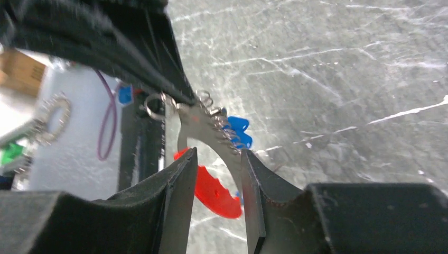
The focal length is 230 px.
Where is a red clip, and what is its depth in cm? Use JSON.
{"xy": [212, 194], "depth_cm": 19.2}
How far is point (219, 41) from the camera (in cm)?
46.3
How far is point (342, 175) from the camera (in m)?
0.282
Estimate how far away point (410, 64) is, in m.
0.287
